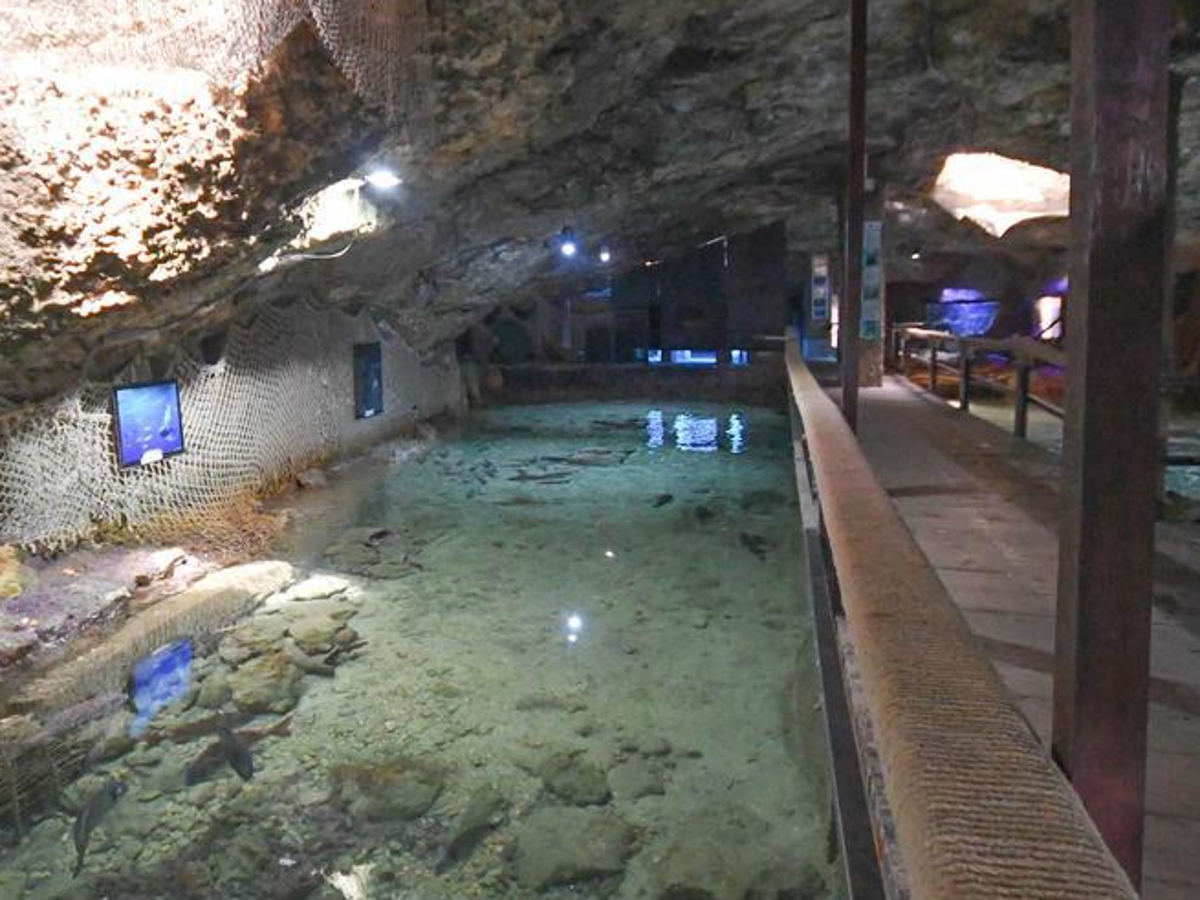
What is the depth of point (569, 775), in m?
4.09
